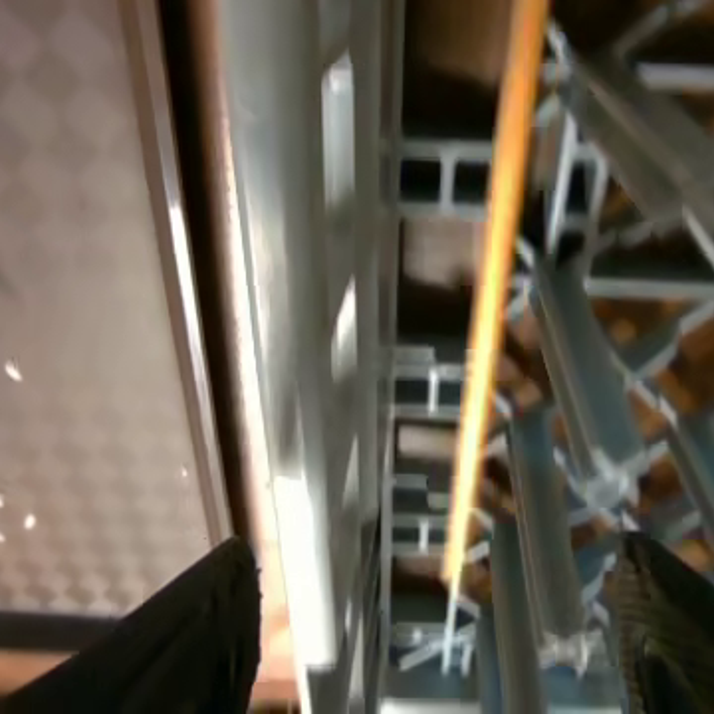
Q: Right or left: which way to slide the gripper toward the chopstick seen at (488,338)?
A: Right.
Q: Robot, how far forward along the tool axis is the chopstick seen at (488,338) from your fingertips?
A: 0.098 metres.
